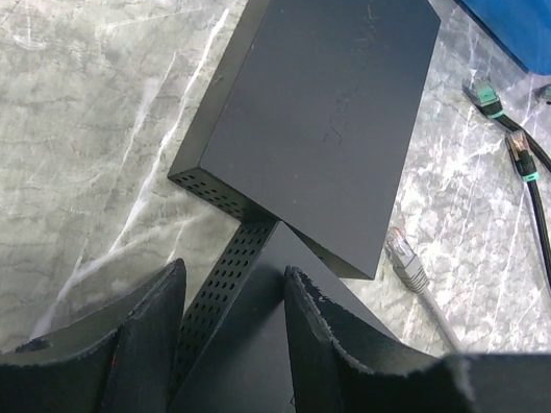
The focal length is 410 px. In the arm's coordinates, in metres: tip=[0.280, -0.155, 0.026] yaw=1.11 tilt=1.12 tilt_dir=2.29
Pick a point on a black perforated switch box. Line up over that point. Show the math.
Black perforated switch box: pixel (298, 138)
Spot straight below the gripper: (233, 273)
Gap right in the image ≈ 0.021 m
Gap up in the image ≈ 0.053 m
Image right, in the arm's axes = (cos(yaw), sin(yaw)) = (cos(1.11), sin(1.11)) = (0.445, 0.896)
Image up, in the arm's axes = (-sin(yaw), cos(yaw)) = (-0.896, 0.445)
Move = gap right * image right + gap up * image up = 0.021 * (0.445, 0.896) + 0.053 * (-0.896, 0.445) = (-0.038, 0.042) m
Goal = tip + move = (0.280, -0.155) + (-0.038, 0.042) = (0.242, -0.113) m
Length of the move = sqrt((-0.038)^2 + 0.042^2) = 0.057 m
Already lined up (within 0.02 m)? 0.057 >= 0.02, so no
